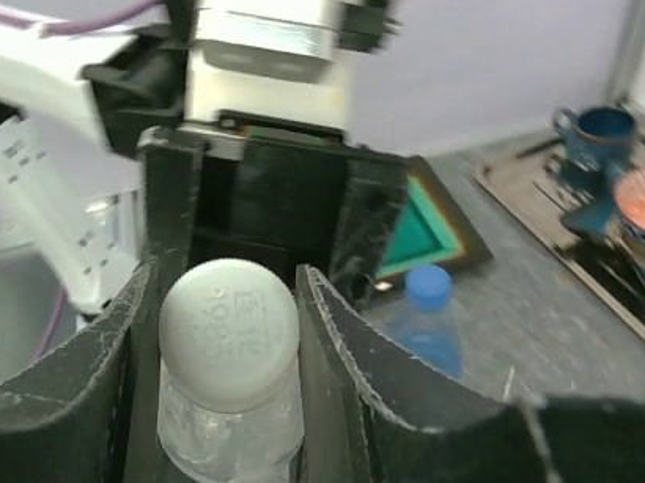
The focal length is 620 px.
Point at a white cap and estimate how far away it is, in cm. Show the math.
Location: (228, 313)
Edge pixels: (228, 258), (228, 411)
Span in pixels = 411 − 258 = 153 px
Real span ≈ 3.3 cm
Depth = focal length × real span ÷ span in pixels = 620 × 3.3 ÷ 153 = 13.4 cm
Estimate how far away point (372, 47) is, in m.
0.195
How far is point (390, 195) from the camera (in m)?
0.208
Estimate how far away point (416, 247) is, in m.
0.761
